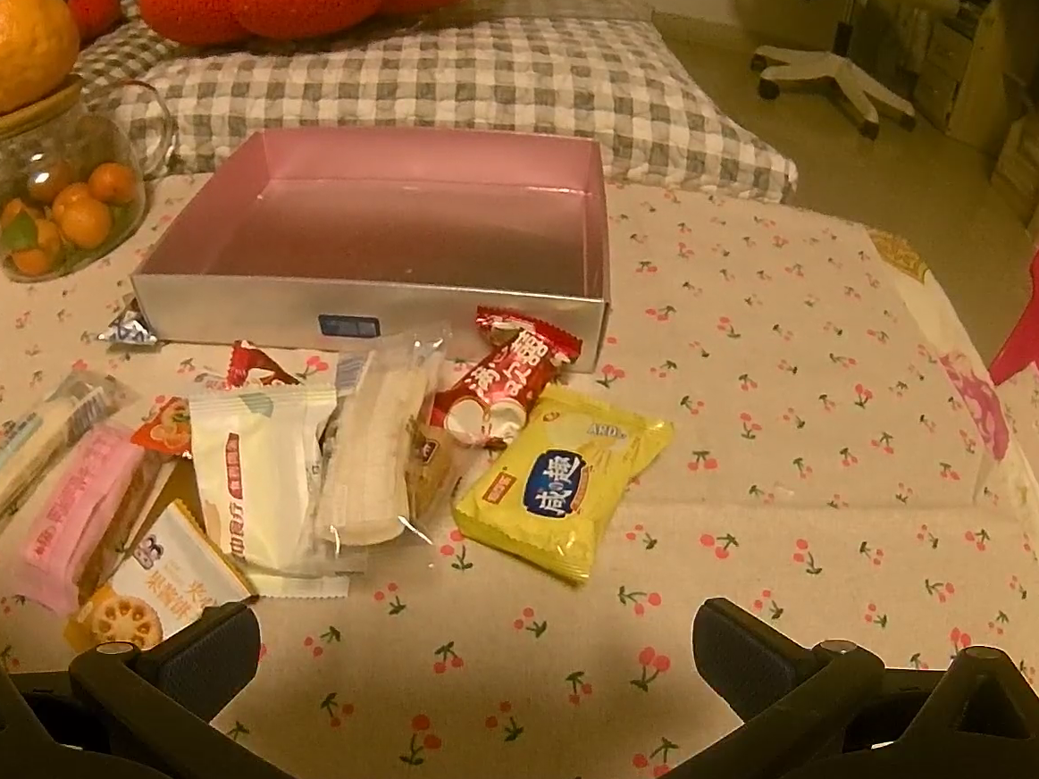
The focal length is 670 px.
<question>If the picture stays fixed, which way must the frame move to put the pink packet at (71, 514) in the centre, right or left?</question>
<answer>Left.</answer>
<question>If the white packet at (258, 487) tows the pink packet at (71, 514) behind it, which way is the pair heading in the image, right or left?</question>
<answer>Right.</answer>
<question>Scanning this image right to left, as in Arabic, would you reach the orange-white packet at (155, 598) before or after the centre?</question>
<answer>After.</answer>
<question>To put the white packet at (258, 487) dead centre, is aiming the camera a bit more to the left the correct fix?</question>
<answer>Yes.</answer>
